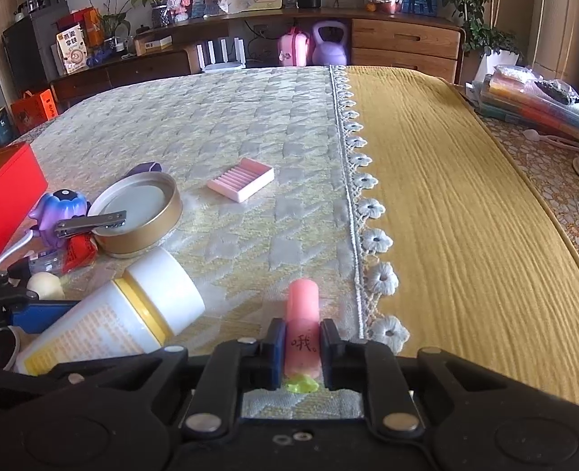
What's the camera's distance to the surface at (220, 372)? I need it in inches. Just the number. 3
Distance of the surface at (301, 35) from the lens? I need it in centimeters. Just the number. 141
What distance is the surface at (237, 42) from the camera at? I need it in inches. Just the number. 62
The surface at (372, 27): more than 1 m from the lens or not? yep
